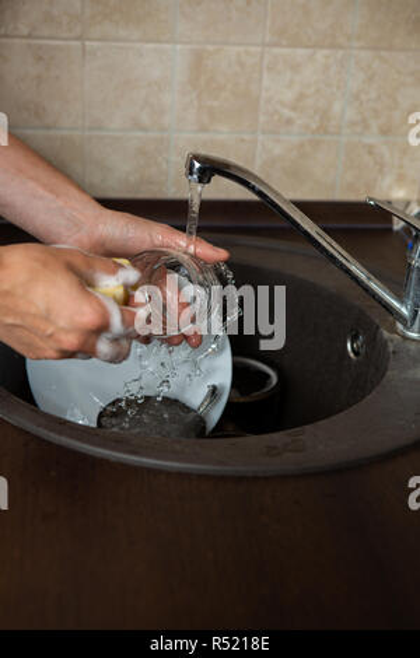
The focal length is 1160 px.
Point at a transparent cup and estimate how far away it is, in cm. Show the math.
Location: (182, 294)
Opposite edges: (139, 283), (238, 310)
Size in the image = sqrt((238 - 139)**2 + (310 - 283)**2) = 103 px
Physical size ~ 9.4 cm
Depth = focal length * physical size / size in the image = 1160 * 9.4 / 103 = 105.9 cm
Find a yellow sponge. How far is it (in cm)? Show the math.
Location: (116, 290)
Opposite edges: (114, 300), (121, 258)
Size in the image = sqrt((121 - 114)**2 + (300 - 258)**2) = 43 px
Physical size ~ 3.6 cm
Depth = focal length * physical size / size in the image = 1160 * 3.6 / 43 = 97.1 cm
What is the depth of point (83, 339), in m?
0.927
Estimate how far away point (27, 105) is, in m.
1.314
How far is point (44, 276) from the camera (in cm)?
91.7
